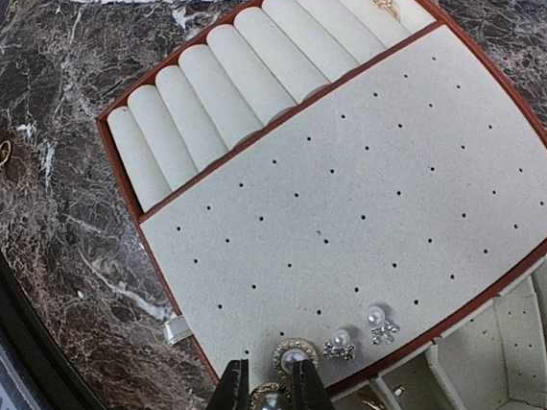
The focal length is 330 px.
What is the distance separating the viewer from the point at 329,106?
113 millimetres

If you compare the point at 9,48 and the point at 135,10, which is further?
the point at 9,48

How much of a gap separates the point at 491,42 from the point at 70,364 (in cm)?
28.4

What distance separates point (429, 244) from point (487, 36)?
111 mm

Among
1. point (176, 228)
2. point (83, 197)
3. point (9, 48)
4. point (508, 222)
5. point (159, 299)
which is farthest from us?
point (9, 48)

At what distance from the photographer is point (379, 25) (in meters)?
0.11

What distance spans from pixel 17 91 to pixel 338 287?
0.28 metres

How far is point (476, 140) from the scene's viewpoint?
98 millimetres

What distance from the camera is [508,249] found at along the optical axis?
90 mm

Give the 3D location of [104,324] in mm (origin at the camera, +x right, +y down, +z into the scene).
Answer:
(-89, 62, 149)

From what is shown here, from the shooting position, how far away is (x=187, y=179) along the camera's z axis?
12.4 cm

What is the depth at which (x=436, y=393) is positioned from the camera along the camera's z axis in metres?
0.09

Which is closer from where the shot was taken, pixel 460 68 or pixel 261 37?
pixel 460 68

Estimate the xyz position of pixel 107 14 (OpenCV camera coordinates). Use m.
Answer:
(-0.117, -0.136, 0.187)

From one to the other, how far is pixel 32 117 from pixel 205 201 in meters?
0.18

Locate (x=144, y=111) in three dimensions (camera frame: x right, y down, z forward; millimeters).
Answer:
(-57, -41, 134)

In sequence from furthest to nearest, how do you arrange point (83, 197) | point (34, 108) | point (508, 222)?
1. point (34, 108)
2. point (83, 197)
3. point (508, 222)

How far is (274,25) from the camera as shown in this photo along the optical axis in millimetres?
126

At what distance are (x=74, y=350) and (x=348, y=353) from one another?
0.503ft

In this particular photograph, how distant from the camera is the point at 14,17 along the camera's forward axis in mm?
239

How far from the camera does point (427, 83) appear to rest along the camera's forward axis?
10.5 cm

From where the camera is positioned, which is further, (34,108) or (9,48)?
(9,48)

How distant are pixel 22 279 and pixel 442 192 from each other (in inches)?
9.45
